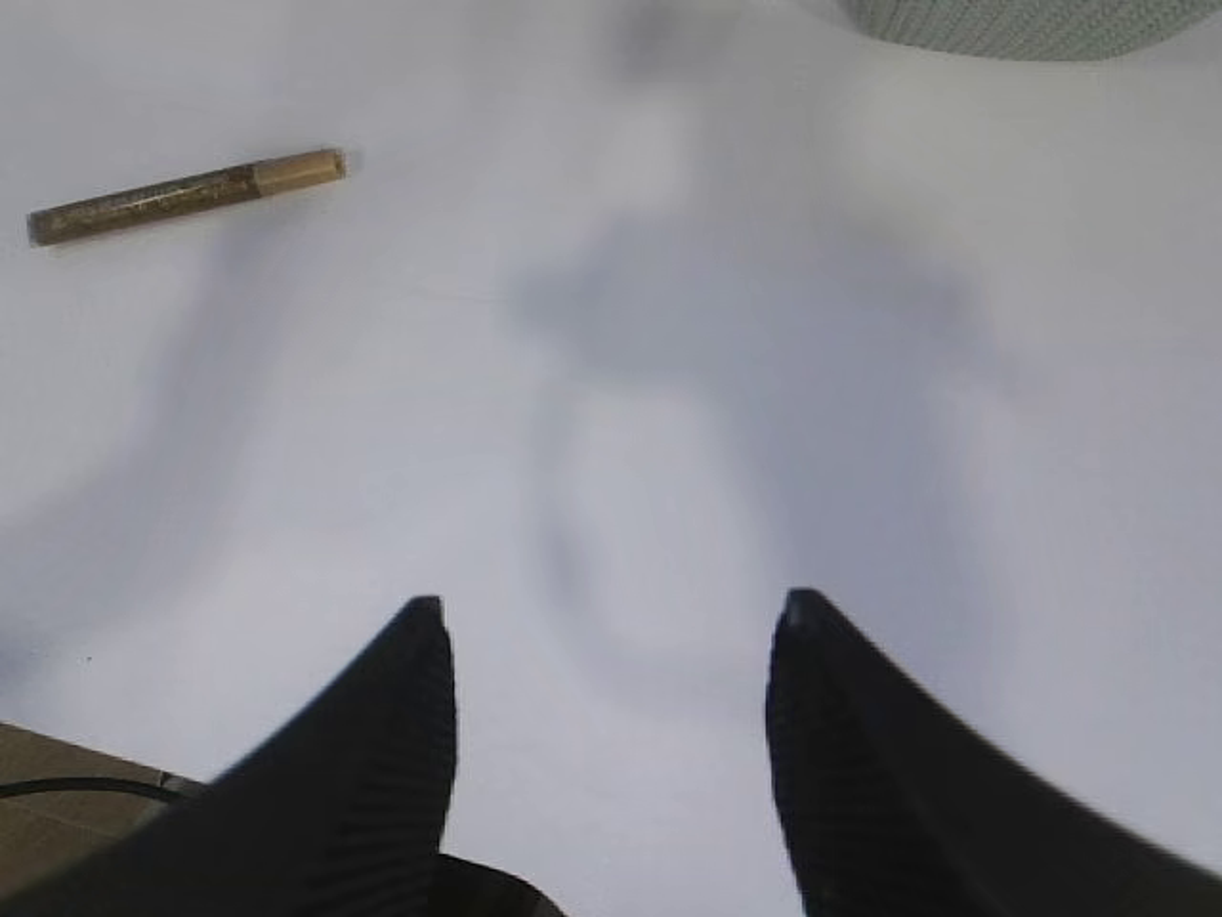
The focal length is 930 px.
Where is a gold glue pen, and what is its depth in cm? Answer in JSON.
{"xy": [188, 197], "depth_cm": 37.3}
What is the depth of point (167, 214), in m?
0.38
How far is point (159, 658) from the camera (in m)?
0.37
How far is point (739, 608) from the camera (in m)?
0.36
